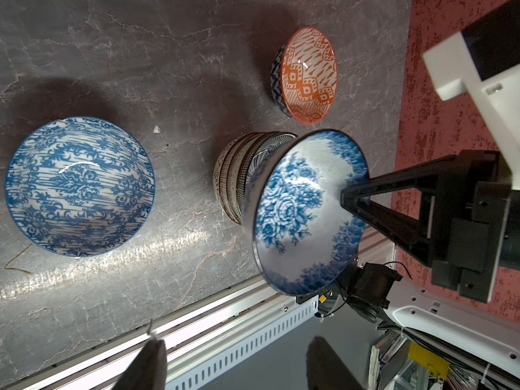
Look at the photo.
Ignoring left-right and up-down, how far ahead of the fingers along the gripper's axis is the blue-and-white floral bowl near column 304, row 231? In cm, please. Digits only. 14.8
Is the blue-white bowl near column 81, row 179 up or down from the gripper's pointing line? down
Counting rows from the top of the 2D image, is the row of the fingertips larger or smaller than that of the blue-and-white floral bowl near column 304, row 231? larger
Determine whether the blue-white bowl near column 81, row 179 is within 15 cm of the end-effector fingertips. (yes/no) no
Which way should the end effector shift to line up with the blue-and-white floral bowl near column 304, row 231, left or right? right
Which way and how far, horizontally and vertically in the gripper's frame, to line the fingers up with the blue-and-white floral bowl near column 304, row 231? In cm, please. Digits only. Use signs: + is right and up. [6.3, -5.2]
